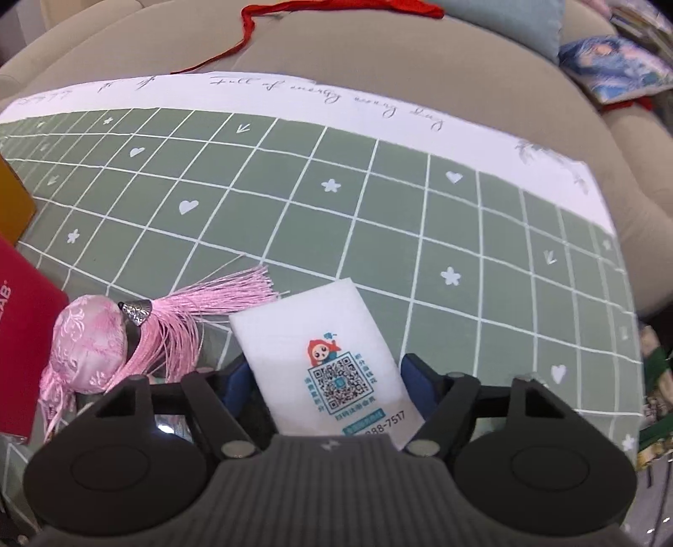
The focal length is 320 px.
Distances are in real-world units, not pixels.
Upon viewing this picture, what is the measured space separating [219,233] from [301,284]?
0.065m

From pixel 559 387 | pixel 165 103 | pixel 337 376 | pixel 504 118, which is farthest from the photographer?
pixel 504 118

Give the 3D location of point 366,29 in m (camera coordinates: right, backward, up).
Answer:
(0.056, -0.382, 0.409)

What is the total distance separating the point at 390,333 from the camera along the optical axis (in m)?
0.172

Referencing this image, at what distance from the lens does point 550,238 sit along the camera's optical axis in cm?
21.9

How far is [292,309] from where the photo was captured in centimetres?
14.1

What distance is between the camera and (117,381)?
4.80 inches

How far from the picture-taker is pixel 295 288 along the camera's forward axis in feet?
0.591

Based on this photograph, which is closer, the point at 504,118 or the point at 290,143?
the point at 290,143

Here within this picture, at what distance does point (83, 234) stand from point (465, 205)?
0.298 metres

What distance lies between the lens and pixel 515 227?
0.717 feet

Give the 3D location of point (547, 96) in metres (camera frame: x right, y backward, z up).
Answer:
(0.367, -0.370, 0.318)

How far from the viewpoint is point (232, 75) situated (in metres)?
0.313

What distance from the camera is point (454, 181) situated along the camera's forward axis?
23.4 centimetres

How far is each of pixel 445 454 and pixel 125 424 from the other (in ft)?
0.256

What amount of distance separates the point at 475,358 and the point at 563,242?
150mm

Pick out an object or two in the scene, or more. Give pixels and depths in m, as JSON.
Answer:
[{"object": "green grid mat", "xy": [295, 202], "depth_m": 0.209}]

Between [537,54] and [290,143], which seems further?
[537,54]
